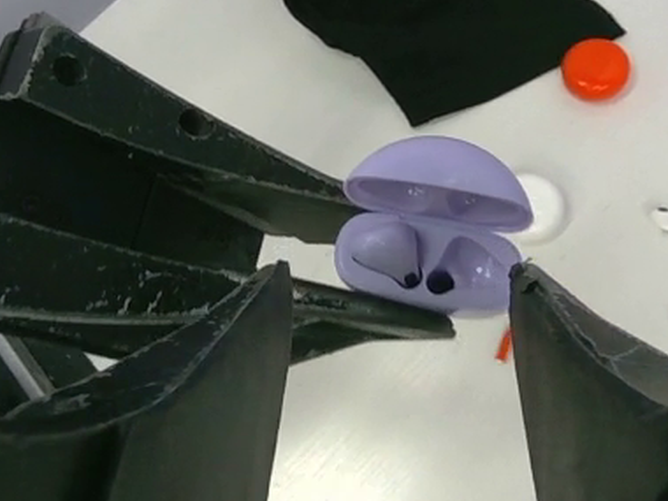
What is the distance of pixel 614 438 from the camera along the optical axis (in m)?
0.077

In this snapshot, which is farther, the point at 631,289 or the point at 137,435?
the point at 631,289

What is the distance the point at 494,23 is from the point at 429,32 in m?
0.051

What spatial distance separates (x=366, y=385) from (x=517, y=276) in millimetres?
335

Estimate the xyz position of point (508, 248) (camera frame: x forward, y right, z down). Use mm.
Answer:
(168, 44, 0)

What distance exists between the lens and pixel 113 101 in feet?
0.567

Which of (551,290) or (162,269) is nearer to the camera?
(551,290)

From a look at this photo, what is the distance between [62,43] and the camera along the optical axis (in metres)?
0.167

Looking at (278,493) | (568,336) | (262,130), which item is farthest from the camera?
(262,130)

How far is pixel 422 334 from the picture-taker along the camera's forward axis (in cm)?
18.5

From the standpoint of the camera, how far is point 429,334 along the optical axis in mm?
185

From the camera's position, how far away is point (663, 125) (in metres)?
0.461

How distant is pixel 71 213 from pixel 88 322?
0.033 m

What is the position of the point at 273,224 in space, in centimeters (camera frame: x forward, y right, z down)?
(21.0, -1.8, -0.8)

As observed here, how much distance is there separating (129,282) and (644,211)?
0.380 metres

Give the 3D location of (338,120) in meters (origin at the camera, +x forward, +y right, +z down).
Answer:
(0.540, 0.004, -0.103)

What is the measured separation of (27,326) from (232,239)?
0.235 ft

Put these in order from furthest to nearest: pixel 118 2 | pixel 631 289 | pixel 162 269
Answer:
pixel 118 2 > pixel 631 289 > pixel 162 269

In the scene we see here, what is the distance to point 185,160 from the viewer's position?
0.179m

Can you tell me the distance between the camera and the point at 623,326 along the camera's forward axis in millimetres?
427

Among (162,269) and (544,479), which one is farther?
(162,269)

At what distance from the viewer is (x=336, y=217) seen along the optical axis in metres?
0.191

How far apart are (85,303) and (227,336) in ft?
0.239
